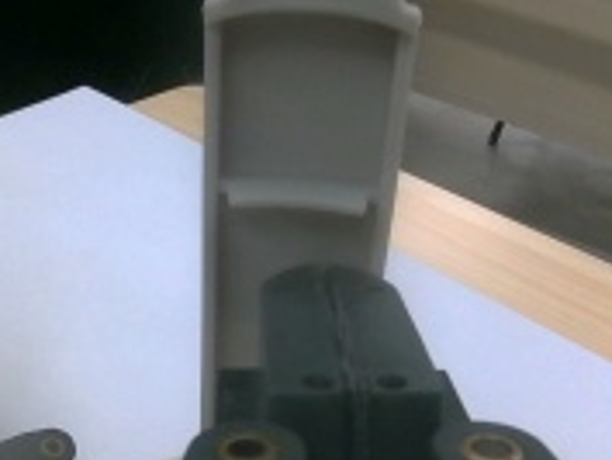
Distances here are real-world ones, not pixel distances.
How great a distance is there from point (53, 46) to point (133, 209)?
0.517 meters

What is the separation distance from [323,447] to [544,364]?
10.07 inches

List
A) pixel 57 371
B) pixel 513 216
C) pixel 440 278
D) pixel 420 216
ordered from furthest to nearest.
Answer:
pixel 513 216 → pixel 420 216 → pixel 440 278 → pixel 57 371

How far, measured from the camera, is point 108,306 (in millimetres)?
324

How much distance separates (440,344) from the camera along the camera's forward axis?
32.0 centimetres

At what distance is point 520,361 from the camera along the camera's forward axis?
1.031 ft

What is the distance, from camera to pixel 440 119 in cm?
209.1

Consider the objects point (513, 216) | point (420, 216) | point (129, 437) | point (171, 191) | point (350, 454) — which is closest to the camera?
point (350, 454)

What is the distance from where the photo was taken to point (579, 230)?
1677mm

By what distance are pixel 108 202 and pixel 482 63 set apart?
1226mm

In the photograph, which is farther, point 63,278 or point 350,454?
point 63,278

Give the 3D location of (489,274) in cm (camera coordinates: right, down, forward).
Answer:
(9.6, 2.4, 40.2)

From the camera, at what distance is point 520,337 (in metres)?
0.328

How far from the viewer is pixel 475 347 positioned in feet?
1.051

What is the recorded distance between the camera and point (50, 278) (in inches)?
13.24

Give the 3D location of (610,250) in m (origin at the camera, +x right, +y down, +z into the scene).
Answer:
(0.637, 0.046, 1.626)

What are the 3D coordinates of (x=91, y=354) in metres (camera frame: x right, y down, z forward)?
(-0.087, 0.050, 0.297)

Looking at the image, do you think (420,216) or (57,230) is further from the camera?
(420,216)

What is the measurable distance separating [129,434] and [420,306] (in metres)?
0.143

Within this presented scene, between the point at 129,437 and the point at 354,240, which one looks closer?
the point at 354,240

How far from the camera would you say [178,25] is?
982mm

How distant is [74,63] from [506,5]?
86.7 centimetres

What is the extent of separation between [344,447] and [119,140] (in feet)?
1.304
